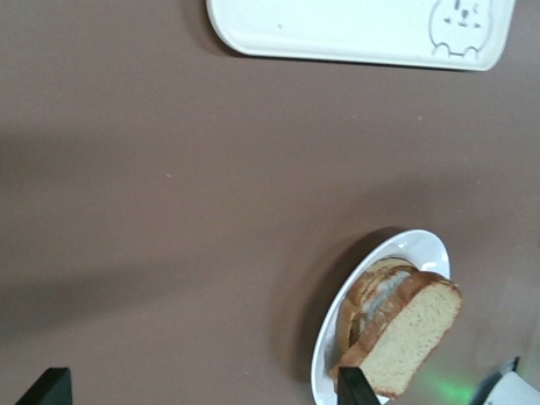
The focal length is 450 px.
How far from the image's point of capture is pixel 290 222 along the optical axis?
0.389 metres

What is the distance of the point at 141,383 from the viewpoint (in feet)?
1.089

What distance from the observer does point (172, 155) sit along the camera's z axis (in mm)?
296

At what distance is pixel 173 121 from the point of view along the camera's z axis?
29.0 cm

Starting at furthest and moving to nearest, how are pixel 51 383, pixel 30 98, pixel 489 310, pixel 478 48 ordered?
1. pixel 489 310
2. pixel 478 48
3. pixel 30 98
4. pixel 51 383

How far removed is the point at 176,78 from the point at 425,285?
299mm

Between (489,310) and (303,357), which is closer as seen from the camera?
(303,357)

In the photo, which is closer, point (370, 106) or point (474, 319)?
point (370, 106)

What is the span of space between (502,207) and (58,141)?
62.3 cm

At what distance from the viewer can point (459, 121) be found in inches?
20.65

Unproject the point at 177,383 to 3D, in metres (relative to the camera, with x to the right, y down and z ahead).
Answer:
(-0.074, 0.146, 0.355)

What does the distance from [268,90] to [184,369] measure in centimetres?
22.8

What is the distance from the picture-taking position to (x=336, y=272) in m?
0.454

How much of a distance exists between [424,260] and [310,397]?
0.641 feet

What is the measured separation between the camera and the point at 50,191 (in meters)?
0.250

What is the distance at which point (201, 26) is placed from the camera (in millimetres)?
284

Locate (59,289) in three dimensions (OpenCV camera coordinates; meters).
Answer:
(-0.130, 0.054, 0.269)

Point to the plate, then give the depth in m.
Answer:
(322, 375), 0.452 m
